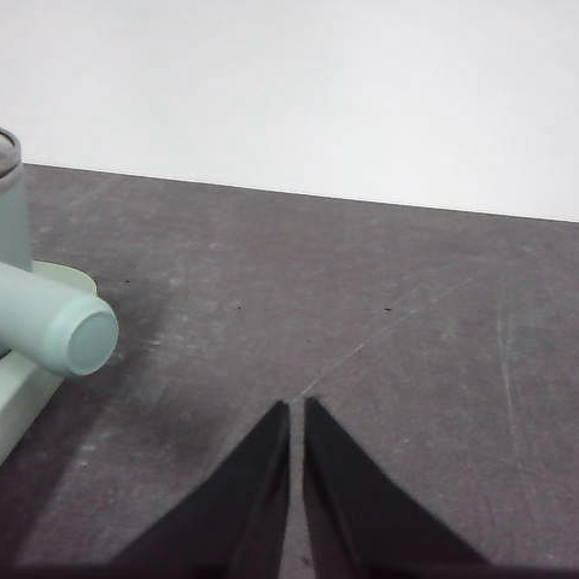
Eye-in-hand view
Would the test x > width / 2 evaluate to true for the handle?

No.

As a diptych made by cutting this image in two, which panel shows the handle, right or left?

Left.

